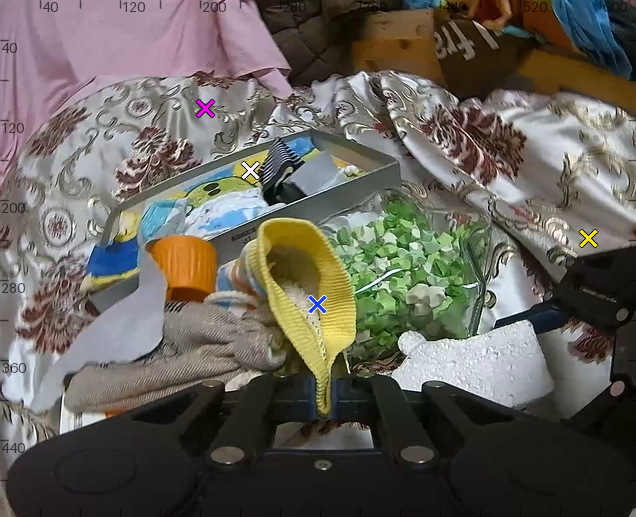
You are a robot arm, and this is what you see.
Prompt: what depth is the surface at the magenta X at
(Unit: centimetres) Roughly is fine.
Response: Somewhere near 55 centimetres.

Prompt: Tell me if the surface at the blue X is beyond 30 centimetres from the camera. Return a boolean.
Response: False

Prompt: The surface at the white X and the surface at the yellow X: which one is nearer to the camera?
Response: I'd say the surface at the yellow X.

